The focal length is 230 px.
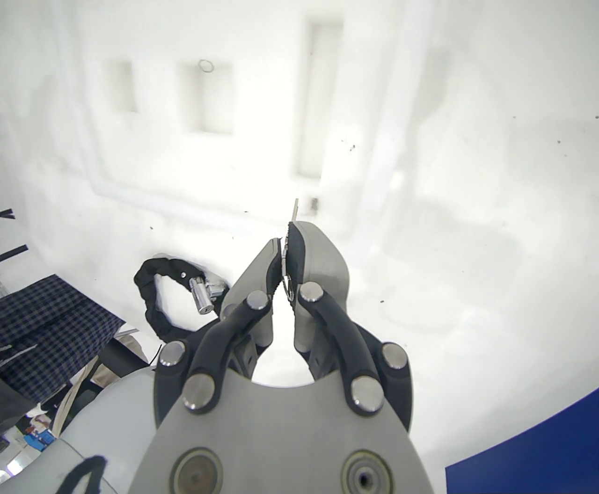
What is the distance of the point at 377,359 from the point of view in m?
0.067

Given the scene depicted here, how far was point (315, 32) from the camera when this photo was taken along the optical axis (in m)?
0.123

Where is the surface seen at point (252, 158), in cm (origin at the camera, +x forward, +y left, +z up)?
(17.1, 2.9, 6.0)

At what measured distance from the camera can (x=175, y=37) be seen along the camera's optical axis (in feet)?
0.500

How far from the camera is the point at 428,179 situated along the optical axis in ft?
0.524

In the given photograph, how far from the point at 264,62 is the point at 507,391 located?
38.0cm

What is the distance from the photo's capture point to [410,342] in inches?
9.04

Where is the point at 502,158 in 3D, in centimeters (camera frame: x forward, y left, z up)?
(13.8, -14.1, 5.2)

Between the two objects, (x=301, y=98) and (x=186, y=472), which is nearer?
(x=186, y=472)

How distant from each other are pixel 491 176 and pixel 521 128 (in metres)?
0.033

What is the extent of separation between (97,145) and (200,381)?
277mm

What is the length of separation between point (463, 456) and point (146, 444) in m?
0.548

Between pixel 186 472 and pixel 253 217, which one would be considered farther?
pixel 253 217

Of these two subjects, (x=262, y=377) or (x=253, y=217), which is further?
(x=262, y=377)

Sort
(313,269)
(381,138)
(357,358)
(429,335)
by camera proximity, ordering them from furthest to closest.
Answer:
(429,335)
(381,138)
(313,269)
(357,358)

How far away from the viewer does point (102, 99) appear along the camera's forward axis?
0.199 meters

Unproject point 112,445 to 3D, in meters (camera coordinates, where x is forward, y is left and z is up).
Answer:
(0.374, 0.329, -0.390)

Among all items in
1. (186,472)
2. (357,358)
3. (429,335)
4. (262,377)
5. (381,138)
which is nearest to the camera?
(186,472)

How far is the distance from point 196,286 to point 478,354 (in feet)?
1.038

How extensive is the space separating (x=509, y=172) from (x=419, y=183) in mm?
57

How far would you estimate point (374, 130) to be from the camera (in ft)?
0.427

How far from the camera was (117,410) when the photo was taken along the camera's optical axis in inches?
16.58

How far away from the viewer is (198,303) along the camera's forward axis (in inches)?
10.37
